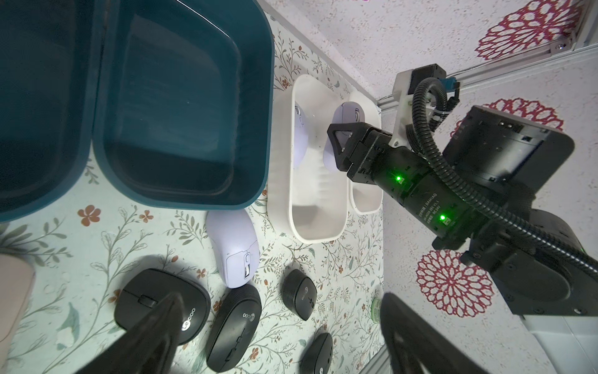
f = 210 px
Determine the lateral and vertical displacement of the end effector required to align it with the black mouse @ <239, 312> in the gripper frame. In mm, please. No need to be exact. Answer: Left: 57 mm, down: 169 mm
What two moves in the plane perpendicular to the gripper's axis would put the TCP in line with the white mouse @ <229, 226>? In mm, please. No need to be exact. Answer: Left: 69 mm, down: 73 mm
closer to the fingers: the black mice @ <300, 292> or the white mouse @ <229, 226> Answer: The white mouse
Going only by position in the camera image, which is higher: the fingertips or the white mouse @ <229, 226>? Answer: The white mouse @ <229, 226>
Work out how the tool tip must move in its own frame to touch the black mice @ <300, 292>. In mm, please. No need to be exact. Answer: Right: 26 mm, down: 219 mm, forward: 173 mm
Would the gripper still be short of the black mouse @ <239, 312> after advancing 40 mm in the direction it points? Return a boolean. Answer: True
